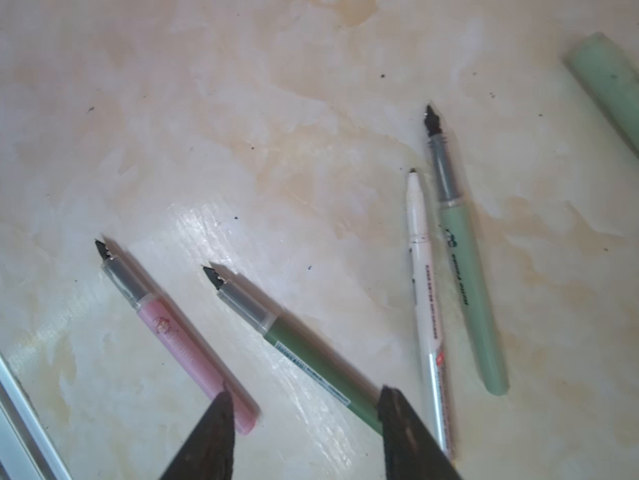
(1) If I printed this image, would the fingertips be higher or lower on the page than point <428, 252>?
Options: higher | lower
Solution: lower
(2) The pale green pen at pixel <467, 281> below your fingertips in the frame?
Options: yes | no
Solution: no
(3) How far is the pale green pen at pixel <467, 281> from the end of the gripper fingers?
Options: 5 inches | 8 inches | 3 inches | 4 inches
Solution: 4 inches
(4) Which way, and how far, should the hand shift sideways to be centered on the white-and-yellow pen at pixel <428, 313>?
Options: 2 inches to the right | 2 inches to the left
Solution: 2 inches to the right
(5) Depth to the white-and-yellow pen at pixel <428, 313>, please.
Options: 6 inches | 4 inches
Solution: 6 inches
